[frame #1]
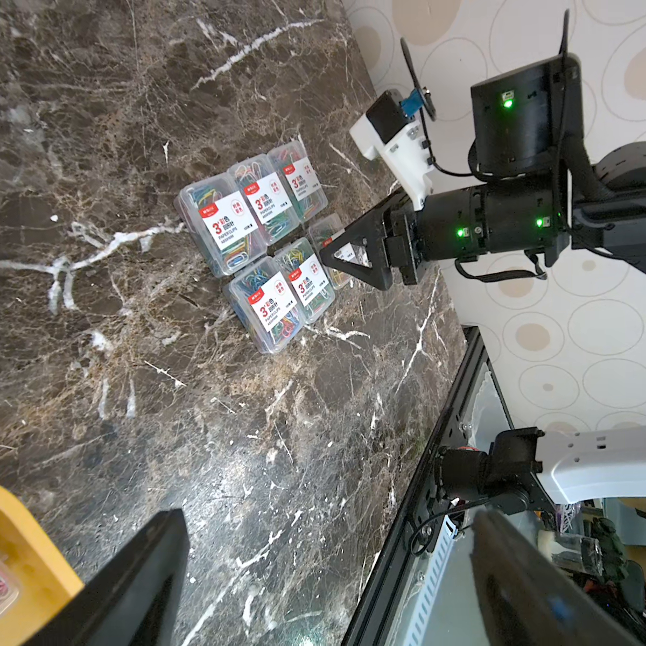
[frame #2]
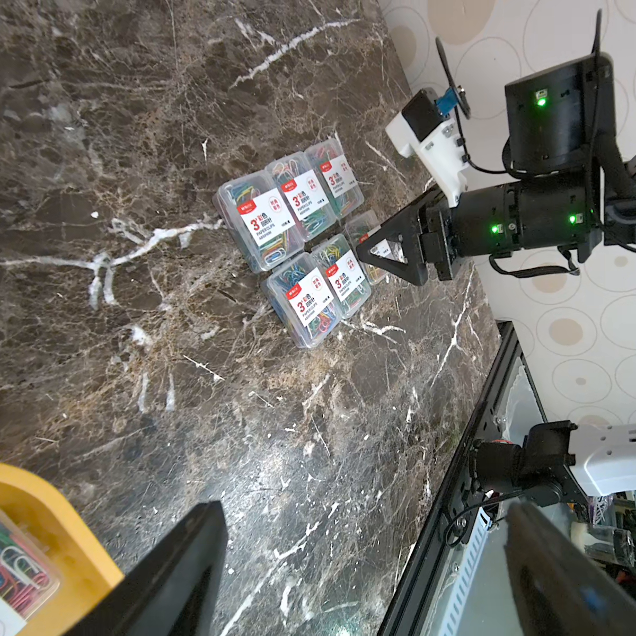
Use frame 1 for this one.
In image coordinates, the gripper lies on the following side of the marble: right.
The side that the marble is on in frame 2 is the left.
